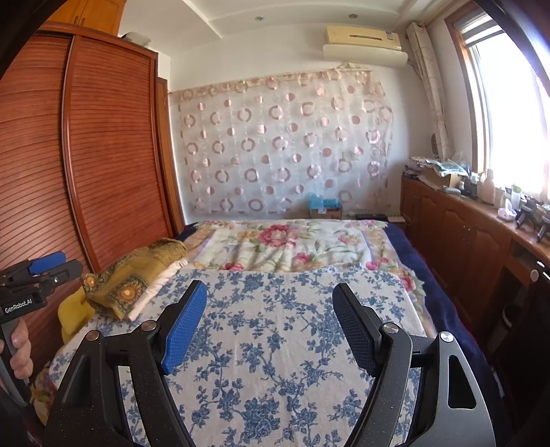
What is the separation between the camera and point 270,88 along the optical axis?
177.0 cm

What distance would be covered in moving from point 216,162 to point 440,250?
226.0cm

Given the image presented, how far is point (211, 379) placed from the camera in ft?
0.785

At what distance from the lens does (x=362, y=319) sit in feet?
0.263

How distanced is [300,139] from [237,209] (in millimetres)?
996

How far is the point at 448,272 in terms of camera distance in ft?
3.580

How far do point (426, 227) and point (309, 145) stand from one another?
134.1 cm

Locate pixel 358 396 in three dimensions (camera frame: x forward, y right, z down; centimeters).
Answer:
(18.9, 11.4, 21.8)

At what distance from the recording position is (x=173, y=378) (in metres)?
0.235

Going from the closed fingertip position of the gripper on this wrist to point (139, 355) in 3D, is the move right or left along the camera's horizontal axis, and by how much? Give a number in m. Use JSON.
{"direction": "left", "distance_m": 0.048}

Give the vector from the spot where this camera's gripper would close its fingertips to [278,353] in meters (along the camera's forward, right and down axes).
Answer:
(0.152, 0.013, 0.155)

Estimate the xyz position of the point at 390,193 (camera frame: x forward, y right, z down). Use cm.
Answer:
(193.5, 127.2, -36.4)

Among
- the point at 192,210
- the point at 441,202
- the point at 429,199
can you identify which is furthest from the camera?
the point at 192,210

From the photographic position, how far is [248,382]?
235 millimetres

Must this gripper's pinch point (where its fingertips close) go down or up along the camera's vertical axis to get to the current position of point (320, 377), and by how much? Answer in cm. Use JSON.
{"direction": "down", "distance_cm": 16.9}

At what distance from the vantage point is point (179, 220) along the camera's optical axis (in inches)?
91.24

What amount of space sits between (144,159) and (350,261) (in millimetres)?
1318

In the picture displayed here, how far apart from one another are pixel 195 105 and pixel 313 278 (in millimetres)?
2243

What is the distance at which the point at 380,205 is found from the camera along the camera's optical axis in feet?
6.542

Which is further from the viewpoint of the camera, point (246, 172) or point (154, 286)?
point (246, 172)

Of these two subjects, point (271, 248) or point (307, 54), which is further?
point (307, 54)

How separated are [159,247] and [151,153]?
0.942m

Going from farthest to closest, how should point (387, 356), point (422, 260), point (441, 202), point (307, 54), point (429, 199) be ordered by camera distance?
point (307, 54) > point (429, 199) > point (441, 202) > point (422, 260) > point (387, 356)

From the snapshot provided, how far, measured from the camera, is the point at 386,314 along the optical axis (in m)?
0.317

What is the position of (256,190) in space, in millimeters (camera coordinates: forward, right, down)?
(2179, -130, -387)

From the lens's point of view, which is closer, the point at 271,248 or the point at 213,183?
the point at 271,248

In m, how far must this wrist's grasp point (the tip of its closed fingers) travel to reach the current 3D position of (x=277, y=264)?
0.881
